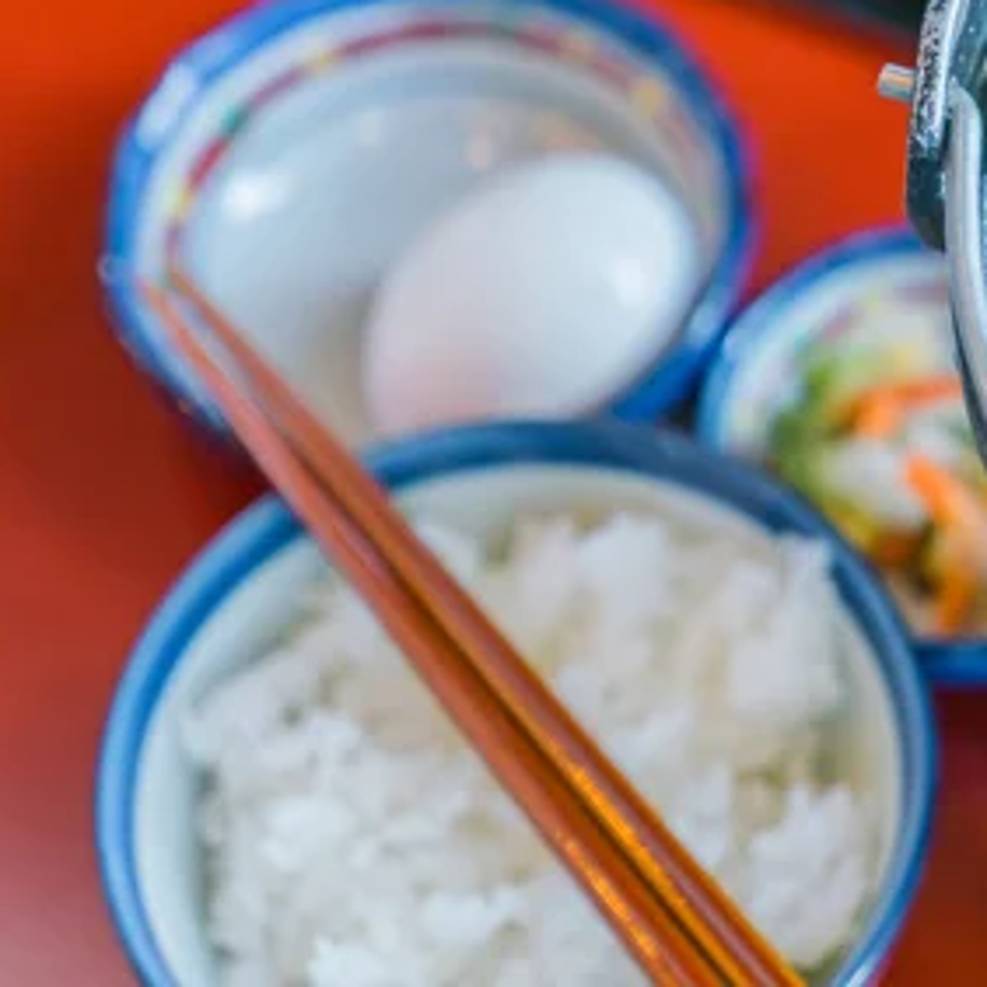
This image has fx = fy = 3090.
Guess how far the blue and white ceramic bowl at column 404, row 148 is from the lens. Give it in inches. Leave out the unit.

24.3

